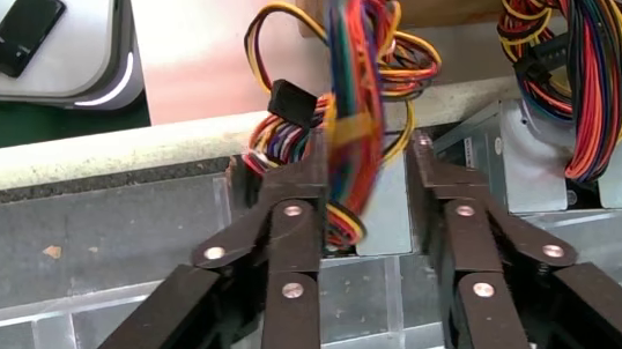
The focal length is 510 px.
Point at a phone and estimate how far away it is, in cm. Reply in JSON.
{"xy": [21, 29], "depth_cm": 90.7}
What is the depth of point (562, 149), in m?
0.286
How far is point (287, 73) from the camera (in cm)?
53.1
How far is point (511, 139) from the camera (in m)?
0.288
